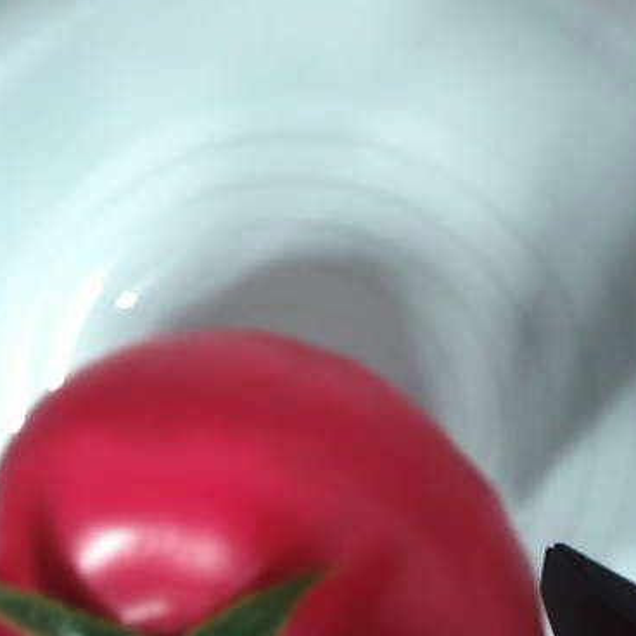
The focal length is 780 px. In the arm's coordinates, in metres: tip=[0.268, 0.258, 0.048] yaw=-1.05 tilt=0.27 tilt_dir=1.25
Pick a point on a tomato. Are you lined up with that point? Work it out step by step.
Tomato: at (232, 489)
Where the gripper would land: (261, 572)
Offset right in the image ~ 0.004 m
Offset up in the image ~ 0.028 m
Image right, in the arm's axes = (cos(yaw), sin(yaw)) = (cos(-1.05), sin(-1.05)) = (0.498, -0.867)
Image up, in the arm's axes = (-sin(yaw), cos(yaw)) = (0.867, 0.498)
Move = offset right * image right + offset up * image up = 0.004 * (0.498, -0.867) + 0.028 * (0.867, 0.498) = (0.026, 0.010) m
New position = tip + move = (0.268, 0.258) + (0.026, 0.010) = (0.294, 0.268) m
Length of the move = sqrt(0.026**2 + 0.010**2) = 0.028 m
Lined up (within 0.02 m)? 0.028 >= 0.02, so no
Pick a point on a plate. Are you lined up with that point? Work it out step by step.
Plate: at (508, 192)
Where the gripper would land: (261, 572)
Offset right in the image ~ 0.035 m
Offset up in the image ~ 0.059 m
Image right, in the arm's axes = (cos(yaw), sin(yaw)) = (cos(-1.05), sin(-1.05)) = (0.498, -0.867)
Image up, in the arm's axes = (-sin(yaw), cos(yaw)) = (0.867, 0.498)
Move = offset right * image right + offset up * image up = 0.035 * (0.498, -0.867) + 0.059 * (0.867, 0.498) = (0.069, -0.001) m
New position = tip + move = (0.268, 0.258) + (0.069, -0.001) = (0.337, 0.257) m
Length of the move = sqrt(0.069**2 + (-0.001)**2) = 0.069 m
Lined up (within 0.02 m)? 0.069 >= 0.02, so no
